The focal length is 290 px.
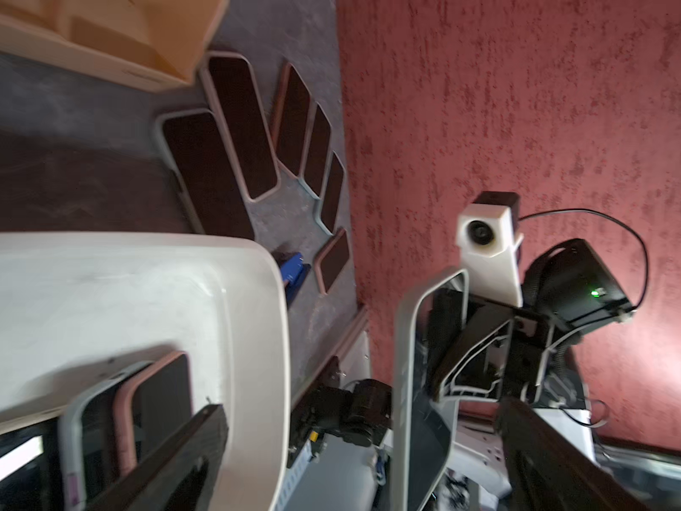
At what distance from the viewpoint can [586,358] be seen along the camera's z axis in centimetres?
60.2

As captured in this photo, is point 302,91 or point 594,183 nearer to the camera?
point 302,91

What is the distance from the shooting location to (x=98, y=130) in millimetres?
231

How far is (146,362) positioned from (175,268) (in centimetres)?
8.0

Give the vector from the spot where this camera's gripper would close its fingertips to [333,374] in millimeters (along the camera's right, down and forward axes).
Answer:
(-21, 180, 503)

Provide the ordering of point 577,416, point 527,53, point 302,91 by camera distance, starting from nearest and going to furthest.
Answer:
1. point 577,416
2. point 302,91
3. point 527,53

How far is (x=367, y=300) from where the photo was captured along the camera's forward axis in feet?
2.618

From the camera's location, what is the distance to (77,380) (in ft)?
0.729

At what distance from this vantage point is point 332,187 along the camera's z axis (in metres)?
0.575

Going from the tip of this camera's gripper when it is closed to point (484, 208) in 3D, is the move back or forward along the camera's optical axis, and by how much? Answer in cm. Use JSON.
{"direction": "forward", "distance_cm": 10.2}

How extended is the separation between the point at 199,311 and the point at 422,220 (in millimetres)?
525

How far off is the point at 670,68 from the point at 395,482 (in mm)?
738

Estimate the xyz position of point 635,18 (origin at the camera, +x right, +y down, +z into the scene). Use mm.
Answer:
(508, -382, 447)

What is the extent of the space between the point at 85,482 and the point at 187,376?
0.091 m

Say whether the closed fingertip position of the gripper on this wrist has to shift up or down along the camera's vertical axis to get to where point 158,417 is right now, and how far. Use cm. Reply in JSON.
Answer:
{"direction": "down", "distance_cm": 7.6}

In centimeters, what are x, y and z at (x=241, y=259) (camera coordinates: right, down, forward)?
(-9.4, 0.3, 28.5)

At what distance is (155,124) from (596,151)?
0.706 meters

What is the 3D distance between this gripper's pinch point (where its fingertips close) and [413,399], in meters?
0.073

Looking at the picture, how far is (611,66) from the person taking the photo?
1.556ft

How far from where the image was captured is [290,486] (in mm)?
472

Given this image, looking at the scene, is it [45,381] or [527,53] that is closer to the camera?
[45,381]

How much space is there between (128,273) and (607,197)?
30.00 inches

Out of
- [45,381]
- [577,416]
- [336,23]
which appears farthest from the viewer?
[336,23]

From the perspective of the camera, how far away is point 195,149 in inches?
11.62

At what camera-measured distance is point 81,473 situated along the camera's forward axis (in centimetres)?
20.0

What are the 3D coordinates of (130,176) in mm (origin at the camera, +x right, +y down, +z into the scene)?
(-172, -62, 252)

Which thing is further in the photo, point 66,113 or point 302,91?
point 302,91
